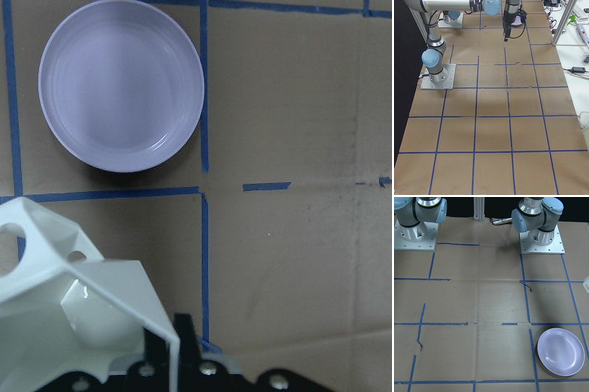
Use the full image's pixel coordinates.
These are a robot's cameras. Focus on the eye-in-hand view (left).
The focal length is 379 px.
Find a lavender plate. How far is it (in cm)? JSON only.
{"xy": [122, 83], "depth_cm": 46.8}
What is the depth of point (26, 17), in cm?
43.2
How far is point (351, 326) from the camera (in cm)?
62.2
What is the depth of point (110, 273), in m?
0.171
